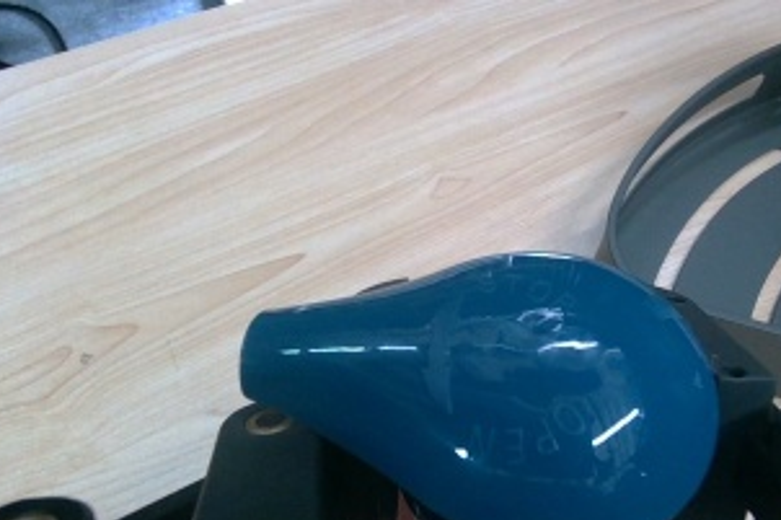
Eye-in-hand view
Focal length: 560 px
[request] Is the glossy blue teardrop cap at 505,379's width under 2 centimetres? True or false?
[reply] false
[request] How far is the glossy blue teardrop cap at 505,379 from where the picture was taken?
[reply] about 7.0 centimetres
